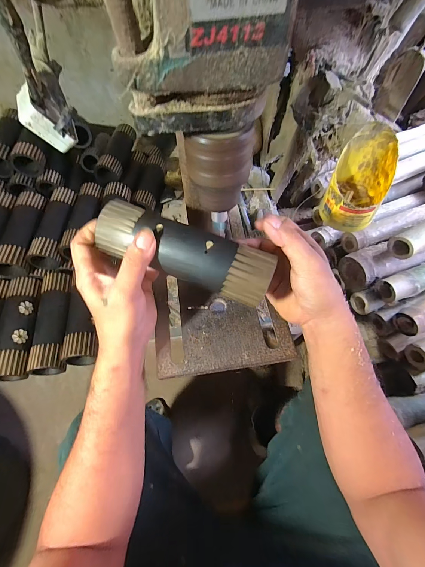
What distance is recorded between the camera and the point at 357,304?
1.776 feet

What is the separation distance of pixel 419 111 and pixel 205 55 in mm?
1176

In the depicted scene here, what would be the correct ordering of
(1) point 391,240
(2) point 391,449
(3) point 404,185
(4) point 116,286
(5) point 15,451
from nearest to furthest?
(4) point 116,286, (2) point 391,449, (1) point 391,240, (3) point 404,185, (5) point 15,451

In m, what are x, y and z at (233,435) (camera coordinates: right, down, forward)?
(0.068, 0.497, 0.844)

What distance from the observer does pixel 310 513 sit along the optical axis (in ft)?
1.191

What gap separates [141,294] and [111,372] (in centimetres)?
8.5

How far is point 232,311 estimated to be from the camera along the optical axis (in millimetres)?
325

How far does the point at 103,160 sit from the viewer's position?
1.914 ft

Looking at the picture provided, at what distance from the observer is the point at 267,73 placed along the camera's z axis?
0.350 feet

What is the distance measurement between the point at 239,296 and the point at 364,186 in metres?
0.390

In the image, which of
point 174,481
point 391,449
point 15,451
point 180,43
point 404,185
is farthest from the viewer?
point 15,451

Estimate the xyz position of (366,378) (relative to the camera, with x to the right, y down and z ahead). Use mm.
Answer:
(161, 99, 270)

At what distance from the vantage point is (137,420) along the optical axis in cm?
29.3

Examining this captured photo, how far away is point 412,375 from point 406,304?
5.30 inches

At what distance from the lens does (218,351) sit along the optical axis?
298 mm

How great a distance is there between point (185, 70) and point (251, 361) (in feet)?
0.859

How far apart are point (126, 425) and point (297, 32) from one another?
0.658m

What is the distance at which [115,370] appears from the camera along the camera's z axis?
26.0 cm

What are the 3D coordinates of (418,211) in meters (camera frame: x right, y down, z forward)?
(0.454, -0.159, 0.570)

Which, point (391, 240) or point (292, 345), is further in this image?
point (391, 240)

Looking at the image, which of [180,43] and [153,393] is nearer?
[180,43]

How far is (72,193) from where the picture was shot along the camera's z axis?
21.48 inches
